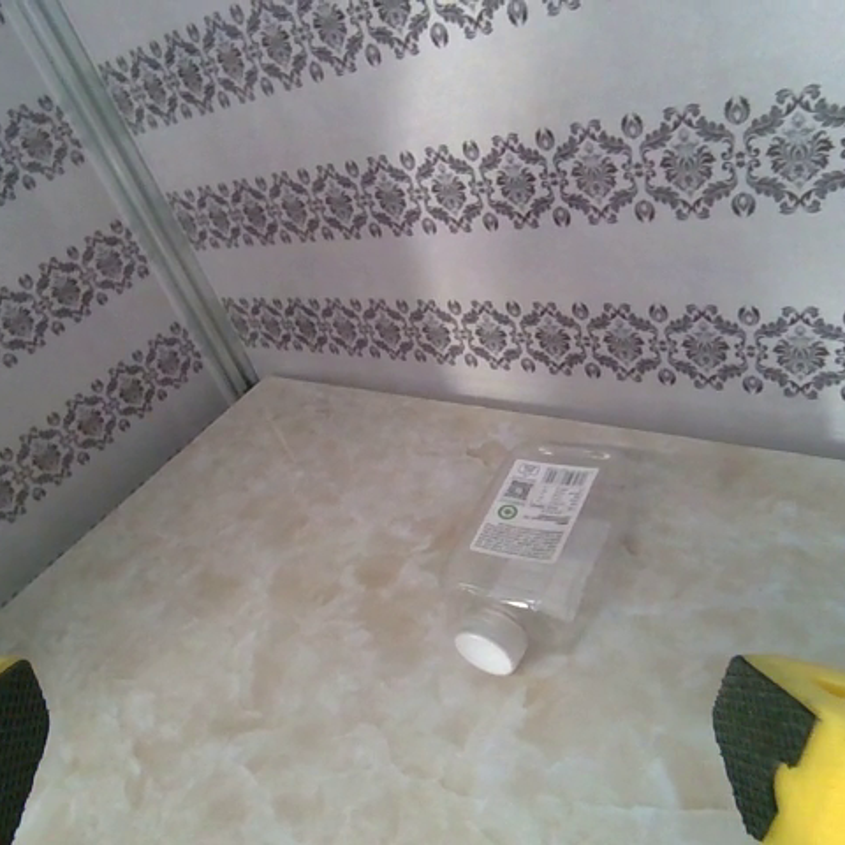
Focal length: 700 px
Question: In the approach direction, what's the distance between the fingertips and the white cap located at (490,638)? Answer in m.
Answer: 0.233 m.

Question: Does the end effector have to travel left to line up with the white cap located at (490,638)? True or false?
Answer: false

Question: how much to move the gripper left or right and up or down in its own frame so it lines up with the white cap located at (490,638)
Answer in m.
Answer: Right by 0.064 m and down by 0.205 m.

